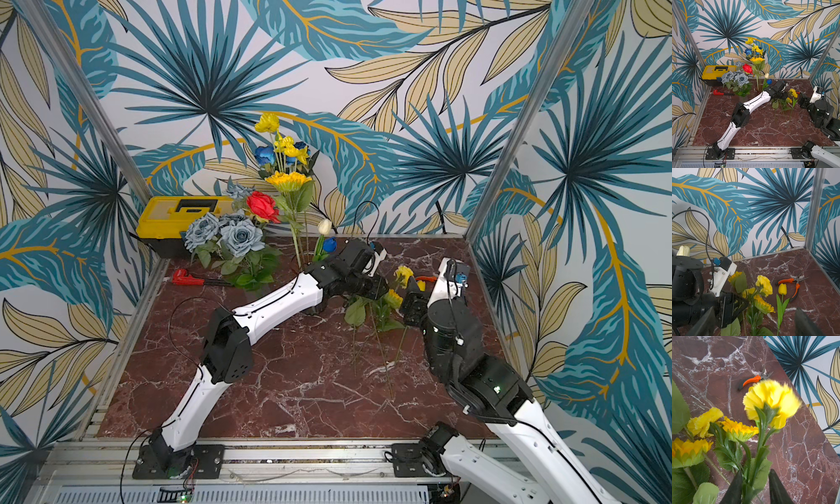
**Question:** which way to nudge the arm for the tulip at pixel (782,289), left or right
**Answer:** right

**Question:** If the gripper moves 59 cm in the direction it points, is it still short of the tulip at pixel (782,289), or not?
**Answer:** No.

